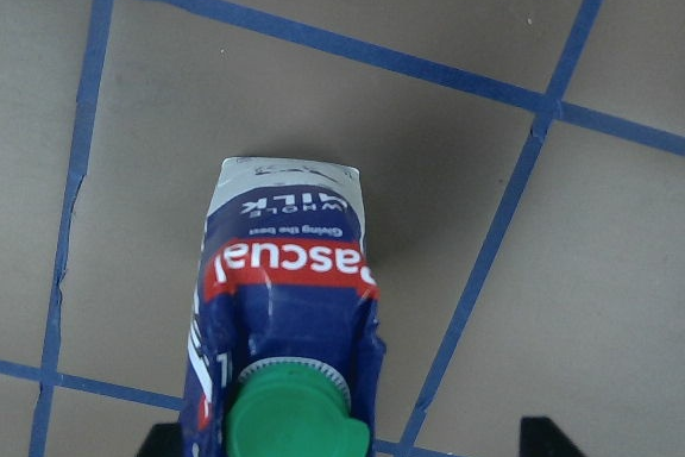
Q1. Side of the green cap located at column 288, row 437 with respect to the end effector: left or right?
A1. left

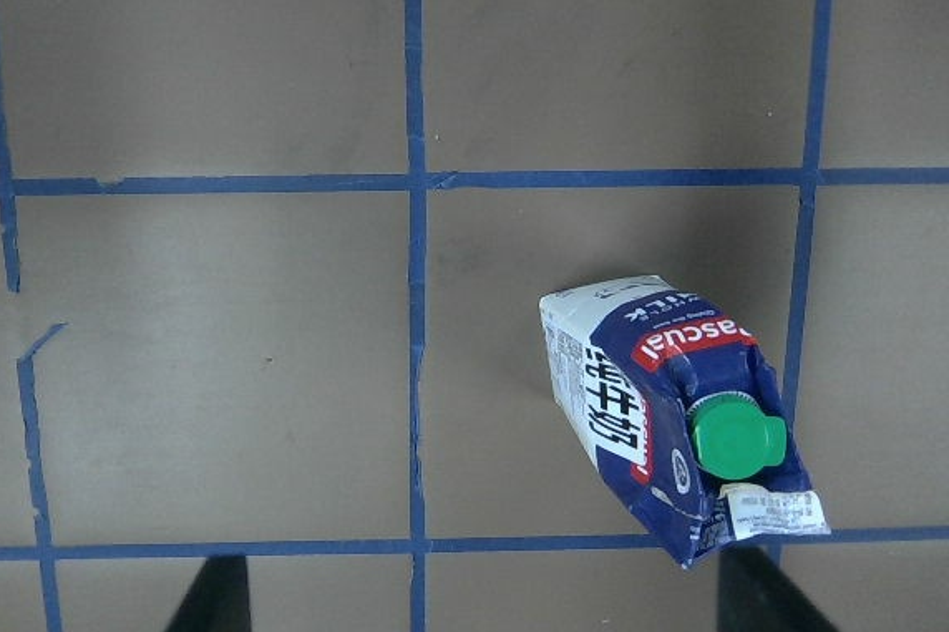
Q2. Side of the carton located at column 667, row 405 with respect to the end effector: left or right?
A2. right

